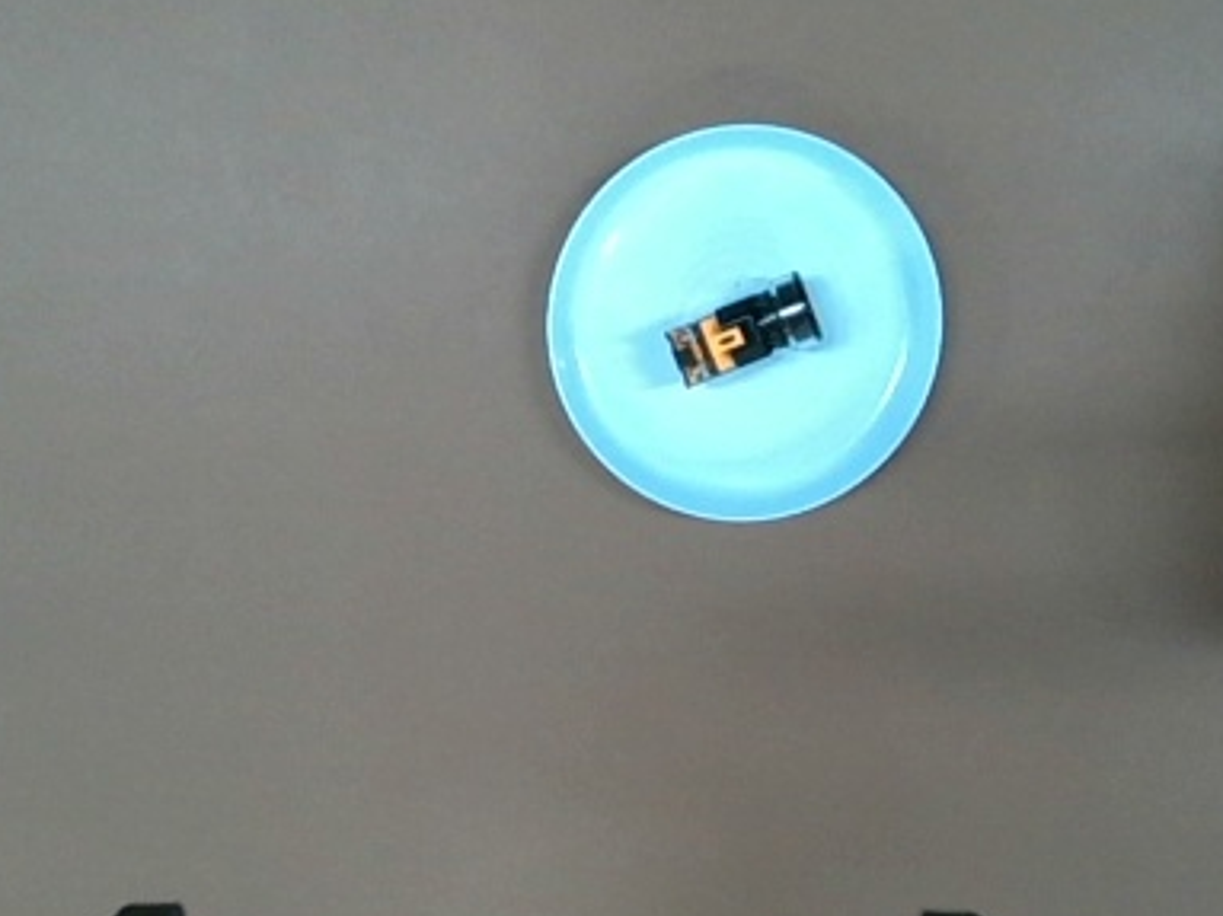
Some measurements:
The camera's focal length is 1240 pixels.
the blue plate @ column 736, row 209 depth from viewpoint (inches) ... 23
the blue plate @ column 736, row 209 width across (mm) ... 185
